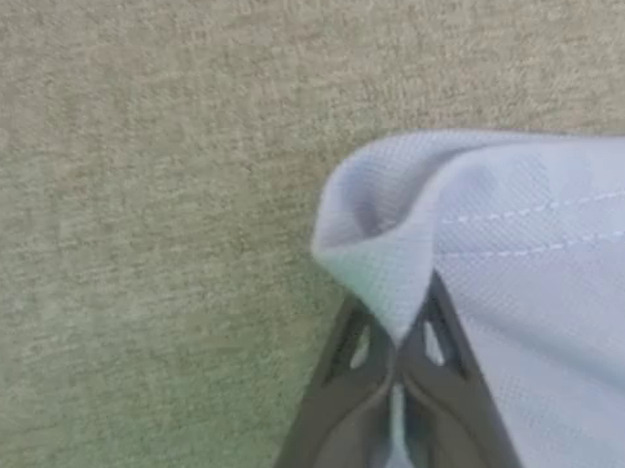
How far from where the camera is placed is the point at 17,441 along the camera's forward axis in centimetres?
11.6

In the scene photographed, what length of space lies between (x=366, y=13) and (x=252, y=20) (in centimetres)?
2.2

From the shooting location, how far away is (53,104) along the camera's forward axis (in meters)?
0.123

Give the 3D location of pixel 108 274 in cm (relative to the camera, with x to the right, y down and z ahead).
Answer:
(-3.7, 0.7, 11.9)

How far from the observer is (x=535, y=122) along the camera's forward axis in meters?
0.124

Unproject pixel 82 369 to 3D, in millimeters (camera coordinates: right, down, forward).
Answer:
(-41, 24, 117)

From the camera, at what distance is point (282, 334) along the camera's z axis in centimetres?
11.8

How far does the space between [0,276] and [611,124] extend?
0.120 m

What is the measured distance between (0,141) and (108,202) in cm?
2.3

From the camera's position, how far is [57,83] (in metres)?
0.123

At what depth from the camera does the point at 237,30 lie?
12.5 centimetres

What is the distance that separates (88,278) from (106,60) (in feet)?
0.136

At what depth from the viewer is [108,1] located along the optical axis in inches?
4.94

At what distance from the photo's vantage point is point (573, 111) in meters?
0.124

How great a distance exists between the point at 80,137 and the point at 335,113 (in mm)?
48

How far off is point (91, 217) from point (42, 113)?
0.022 metres

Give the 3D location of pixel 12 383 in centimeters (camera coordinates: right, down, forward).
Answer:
(-5.3, 2.6, 11.7)

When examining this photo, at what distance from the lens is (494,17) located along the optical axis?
0.127 m
